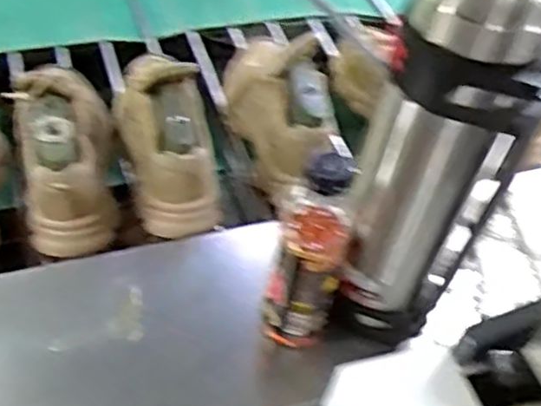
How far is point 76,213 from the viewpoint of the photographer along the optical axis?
74.5cm

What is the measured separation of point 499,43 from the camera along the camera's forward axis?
0.501 meters

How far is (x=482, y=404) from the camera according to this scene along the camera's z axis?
0.521m

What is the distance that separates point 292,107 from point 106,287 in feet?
1.014

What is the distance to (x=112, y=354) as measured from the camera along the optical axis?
664 mm

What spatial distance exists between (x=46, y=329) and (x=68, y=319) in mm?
23

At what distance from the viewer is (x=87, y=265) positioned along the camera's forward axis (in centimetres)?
72.8

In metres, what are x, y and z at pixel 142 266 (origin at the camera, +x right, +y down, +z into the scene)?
(-0.141, 0.070, 0.732)

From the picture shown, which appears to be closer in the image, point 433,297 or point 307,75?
point 433,297

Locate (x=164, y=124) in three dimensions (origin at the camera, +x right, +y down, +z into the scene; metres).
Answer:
(-0.122, -0.088, 0.775)

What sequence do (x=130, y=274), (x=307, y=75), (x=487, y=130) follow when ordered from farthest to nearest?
(x=307, y=75)
(x=130, y=274)
(x=487, y=130)

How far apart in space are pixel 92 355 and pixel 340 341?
0.260 meters

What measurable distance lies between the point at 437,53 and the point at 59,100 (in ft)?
1.448

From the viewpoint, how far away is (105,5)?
1.272m

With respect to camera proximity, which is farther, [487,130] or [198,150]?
[198,150]

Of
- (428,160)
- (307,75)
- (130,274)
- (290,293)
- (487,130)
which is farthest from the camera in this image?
(307,75)

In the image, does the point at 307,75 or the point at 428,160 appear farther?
the point at 307,75

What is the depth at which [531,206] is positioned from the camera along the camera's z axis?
89.3 cm

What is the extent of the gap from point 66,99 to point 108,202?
128mm

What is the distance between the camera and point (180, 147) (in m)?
0.749

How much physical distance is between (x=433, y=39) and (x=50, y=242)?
0.482 meters

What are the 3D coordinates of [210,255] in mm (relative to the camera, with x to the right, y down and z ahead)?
(-70, 61, 775)

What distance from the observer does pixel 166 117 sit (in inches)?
30.26
